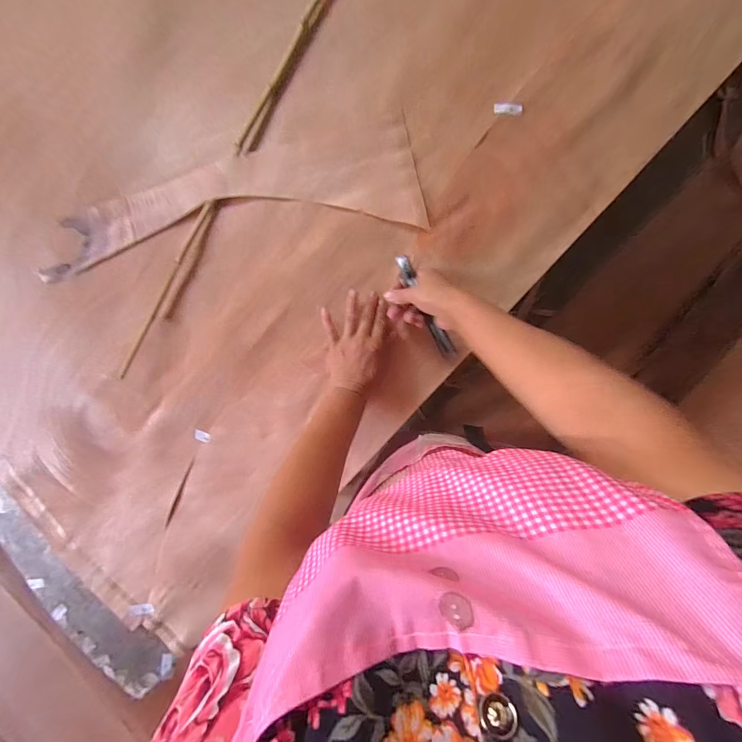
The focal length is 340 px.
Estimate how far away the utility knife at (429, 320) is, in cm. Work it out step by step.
Edges: (397, 256), (450, 358)
Real size parallel to the image plane ≈ 16.1 cm
Apparent size = √((450 - 397)² + (358 - 256)²) = 115 px
Distance = focal length × real size / apparent size = 340 × 16.1 / 115 = 47.6 cm
